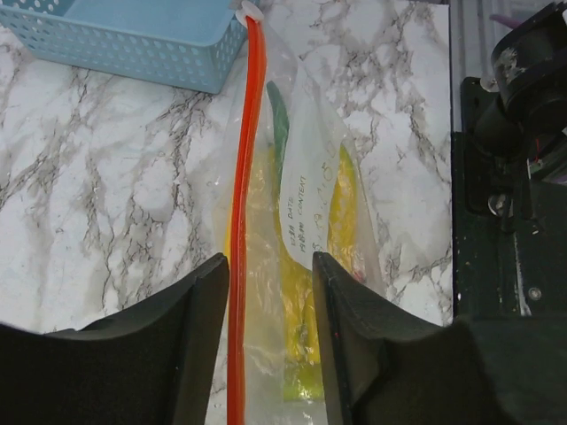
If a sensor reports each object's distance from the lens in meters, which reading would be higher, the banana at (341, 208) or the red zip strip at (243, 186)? the banana
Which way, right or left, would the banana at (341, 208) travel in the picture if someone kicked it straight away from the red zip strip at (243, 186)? right
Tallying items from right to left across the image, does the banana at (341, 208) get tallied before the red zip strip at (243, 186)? yes
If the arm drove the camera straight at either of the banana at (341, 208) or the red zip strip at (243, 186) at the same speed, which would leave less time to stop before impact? the red zip strip
